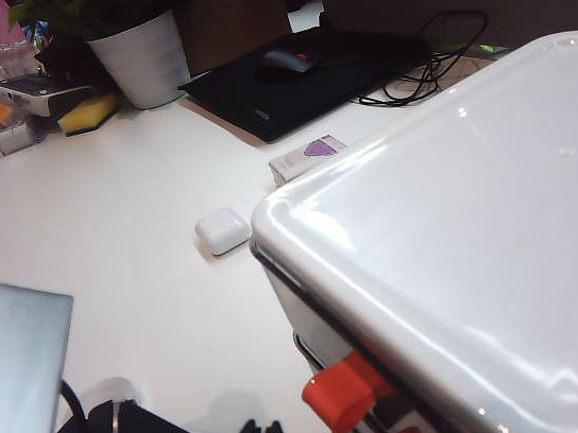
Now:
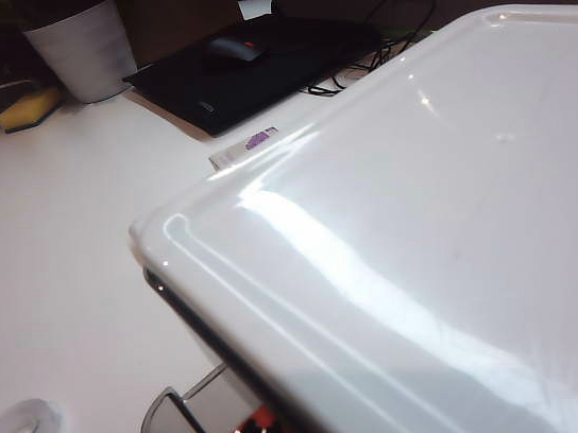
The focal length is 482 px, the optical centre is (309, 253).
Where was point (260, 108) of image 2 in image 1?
[313, 117]
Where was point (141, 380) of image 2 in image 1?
[214, 364]
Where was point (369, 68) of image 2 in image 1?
[420, 80]
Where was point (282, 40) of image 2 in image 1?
[332, 53]
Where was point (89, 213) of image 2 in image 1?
[154, 212]
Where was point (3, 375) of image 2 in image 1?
[84, 356]
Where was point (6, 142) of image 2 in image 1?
[68, 144]
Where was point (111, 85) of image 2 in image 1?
[166, 93]
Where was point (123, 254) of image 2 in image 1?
[189, 250]
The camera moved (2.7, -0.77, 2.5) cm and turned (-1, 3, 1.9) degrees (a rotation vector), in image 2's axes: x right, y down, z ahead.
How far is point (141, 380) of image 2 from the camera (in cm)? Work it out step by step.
In image 1: (214, 364)
Lens distortion: small
Corrected for the turn = (214, 364) rotated by (1, -3, -1.9) degrees = (192, 360)
Shift in x = 192 - 141 = 51 px
Pixels from centre = 192 - 309 = -117 px
Depth = (focal length * move right - pixels from centre * move ahead) / shift = (482 * 2.7 - (-117) * 2.5) / 51 = (1301.4 - (-292.5)) / 51 = 1593.9 / 51 = 31.3 cm
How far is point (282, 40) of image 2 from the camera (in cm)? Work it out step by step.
In image 1: (332, 53)
Lens distortion: small
Corrected for the turn = (332, 53) rotated by (1, -3, -1.9) degrees = (300, 43)
Shift in x = 300 - 282 = 18 px
Pixels from centre = 300 - 309 = -9 px
Depth = (focal length * move right - pixels from centre * move ahead) / shift = (482 * 2.7 - (-9) * 2.5) / 18 = (1301.4 - (-22.5)) / 18 = 1323.9 / 18 = 73.6 cm
